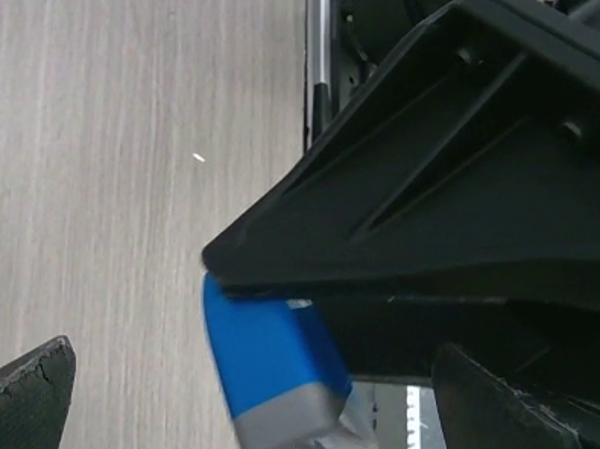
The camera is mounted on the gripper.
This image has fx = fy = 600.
Question: The spot at pixel (84, 79) — depth?
[a] 33.3 centimeters
[b] 50.3 centimeters
Answer: a

Question: What distance is the spot at pixel (69, 58) from the camera at?
[a] 32.9 centimeters
[b] 65.2 centimeters
Answer: a

Question: For the spot at pixel (40, 131) and the spot at pixel (571, 170), which is farther from the camera?
[a] the spot at pixel (40, 131)
[b] the spot at pixel (571, 170)
Answer: a

Question: What is the depth value of the spot at pixel (406, 93)?
[a] 13.6 centimeters
[b] 8.5 centimeters
Answer: a

Question: Quick check: how far is the spot at pixel (40, 131) from the spot at pixel (571, 170)?
[a] 123.6 centimeters
[b] 57.9 centimeters
[c] 27.1 centimeters
Answer: c

